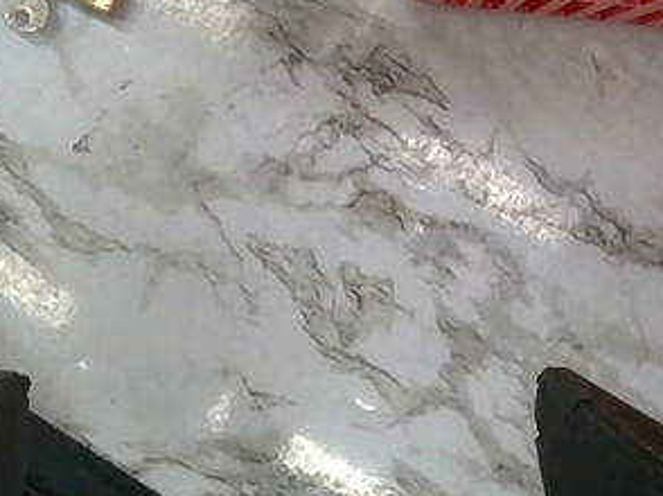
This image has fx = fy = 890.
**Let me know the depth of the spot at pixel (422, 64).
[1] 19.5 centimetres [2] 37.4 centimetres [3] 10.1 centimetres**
2

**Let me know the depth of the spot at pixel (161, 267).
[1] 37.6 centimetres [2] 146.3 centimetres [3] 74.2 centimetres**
1

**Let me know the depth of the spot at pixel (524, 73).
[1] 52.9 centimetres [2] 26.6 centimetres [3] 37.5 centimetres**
3

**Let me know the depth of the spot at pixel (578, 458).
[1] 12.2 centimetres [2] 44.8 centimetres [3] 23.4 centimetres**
1

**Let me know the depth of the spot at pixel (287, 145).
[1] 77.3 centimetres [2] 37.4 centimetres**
2

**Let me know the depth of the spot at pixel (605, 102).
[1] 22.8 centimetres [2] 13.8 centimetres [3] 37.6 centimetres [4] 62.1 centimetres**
3

